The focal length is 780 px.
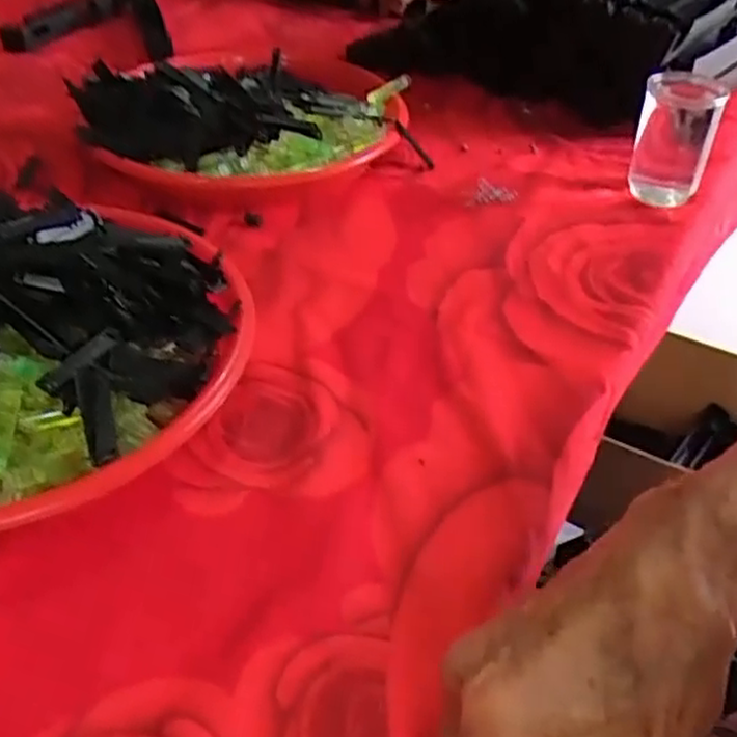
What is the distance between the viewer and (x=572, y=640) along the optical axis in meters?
0.22

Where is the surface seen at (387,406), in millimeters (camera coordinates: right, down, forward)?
(10, 20, 405)

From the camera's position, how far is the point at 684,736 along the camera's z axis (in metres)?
0.22

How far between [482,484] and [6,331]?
0.771 feet

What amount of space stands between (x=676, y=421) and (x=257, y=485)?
32.45 inches

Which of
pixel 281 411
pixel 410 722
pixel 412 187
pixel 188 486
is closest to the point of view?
pixel 410 722

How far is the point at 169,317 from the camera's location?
1.318ft

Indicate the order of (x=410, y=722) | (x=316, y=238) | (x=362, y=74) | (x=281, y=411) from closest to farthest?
(x=410, y=722) < (x=281, y=411) < (x=316, y=238) < (x=362, y=74)

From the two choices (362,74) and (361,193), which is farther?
(362,74)

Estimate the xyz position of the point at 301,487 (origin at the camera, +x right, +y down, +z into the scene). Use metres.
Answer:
(-0.031, 0.055, 0.358)

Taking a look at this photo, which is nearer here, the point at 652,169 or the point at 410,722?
the point at 410,722

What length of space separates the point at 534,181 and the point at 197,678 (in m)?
0.44

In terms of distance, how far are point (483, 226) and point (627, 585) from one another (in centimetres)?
35.3

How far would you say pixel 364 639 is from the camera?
1.004ft

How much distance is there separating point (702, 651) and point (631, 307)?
0.29 m

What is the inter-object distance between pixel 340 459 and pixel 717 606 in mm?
189

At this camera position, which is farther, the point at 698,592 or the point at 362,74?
the point at 362,74

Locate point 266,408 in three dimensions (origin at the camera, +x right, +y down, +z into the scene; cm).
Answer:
(-5.3, 2.1, 40.1)

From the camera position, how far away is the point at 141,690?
0.29 meters

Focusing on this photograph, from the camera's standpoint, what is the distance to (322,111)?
586 millimetres

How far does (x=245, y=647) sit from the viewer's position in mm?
303

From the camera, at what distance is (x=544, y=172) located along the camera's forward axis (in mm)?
602

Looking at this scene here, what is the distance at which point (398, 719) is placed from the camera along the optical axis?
285mm
